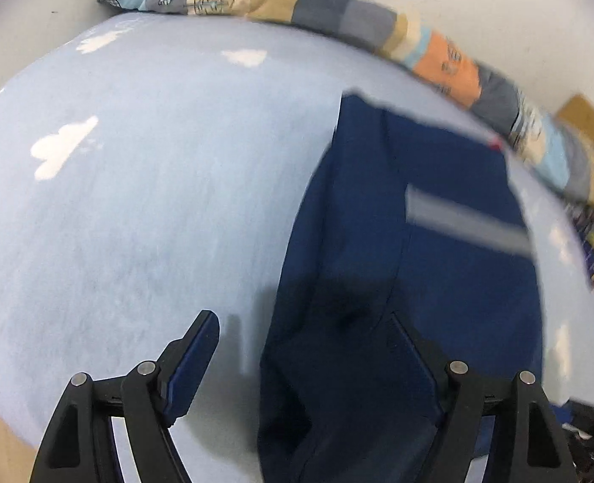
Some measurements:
front-most of the point at x=247, y=131, the point at x=230, y=286 = point at x=230, y=286
camera range to the point at x=180, y=311 (inches) = 5.7
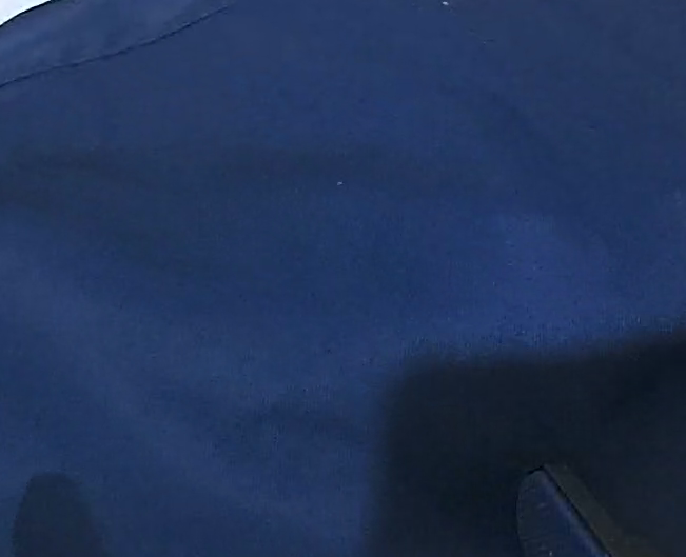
front-most of the point at x=408, y=322, the point at x=90, y=167 = point at x=408, y=322
camera range to the point at x=259, y=526 (inches) = 4.8
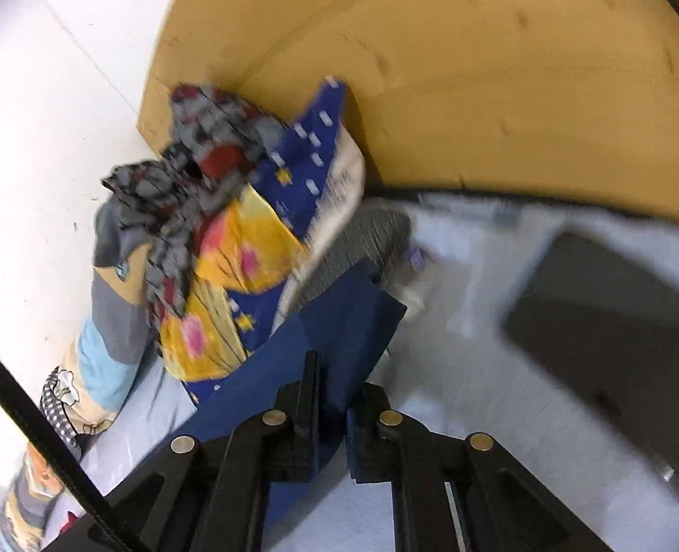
front-most of the point at x=138, y=449, the point at x=131, y=352 = point at x=138, y=449
camera range to the point at x=278, y=244 (inches) = 11.0
